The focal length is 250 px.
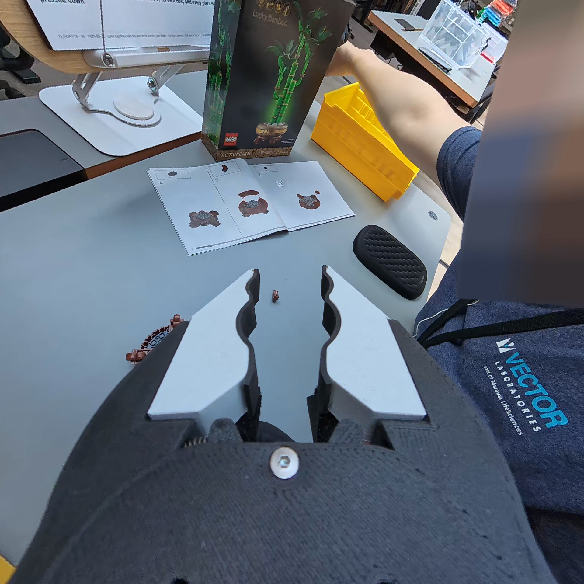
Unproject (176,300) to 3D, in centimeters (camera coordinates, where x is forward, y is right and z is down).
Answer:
(33.5, -15.8, 1.2)

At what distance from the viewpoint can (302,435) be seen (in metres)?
0.32

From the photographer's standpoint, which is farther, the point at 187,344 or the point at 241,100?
the point at 241,100

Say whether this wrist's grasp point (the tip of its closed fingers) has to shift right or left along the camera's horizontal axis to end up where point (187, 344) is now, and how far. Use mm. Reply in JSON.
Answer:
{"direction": "left", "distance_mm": 35}

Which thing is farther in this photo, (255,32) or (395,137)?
(395,137)

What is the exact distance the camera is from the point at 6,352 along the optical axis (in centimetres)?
24.7

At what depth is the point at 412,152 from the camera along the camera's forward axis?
1.541ft

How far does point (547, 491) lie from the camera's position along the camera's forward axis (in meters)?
0.23

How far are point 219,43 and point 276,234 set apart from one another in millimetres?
280

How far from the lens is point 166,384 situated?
7.0 centimetres

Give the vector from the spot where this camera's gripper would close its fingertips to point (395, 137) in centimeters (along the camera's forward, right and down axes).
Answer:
(33.1, 20.4, -29.2)

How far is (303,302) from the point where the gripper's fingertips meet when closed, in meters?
0.26

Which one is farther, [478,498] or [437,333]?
[437,333]

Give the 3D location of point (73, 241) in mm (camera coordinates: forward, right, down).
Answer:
(317, -284, -65)

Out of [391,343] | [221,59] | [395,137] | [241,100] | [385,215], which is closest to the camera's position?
[391,343]

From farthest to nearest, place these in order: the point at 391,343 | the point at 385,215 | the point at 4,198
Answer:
the point at 385,215
the point at 4,198
the point at 391,343

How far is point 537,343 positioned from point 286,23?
0.52 m

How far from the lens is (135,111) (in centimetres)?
44.2

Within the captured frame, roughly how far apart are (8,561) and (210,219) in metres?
0.41

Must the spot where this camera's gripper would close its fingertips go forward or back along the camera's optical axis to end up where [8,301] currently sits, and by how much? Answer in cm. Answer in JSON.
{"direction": "forward", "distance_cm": 11.3}

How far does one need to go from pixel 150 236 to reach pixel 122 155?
163 millimetres

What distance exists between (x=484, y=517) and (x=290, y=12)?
1.673 feet

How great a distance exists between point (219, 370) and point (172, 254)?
0.34 m

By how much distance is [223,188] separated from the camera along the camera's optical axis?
1.480 ft

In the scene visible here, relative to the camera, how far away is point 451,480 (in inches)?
1.99

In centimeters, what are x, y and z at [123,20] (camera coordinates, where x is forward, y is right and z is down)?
(29.1, -20.0, -32.2)

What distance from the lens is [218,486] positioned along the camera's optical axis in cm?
4.7
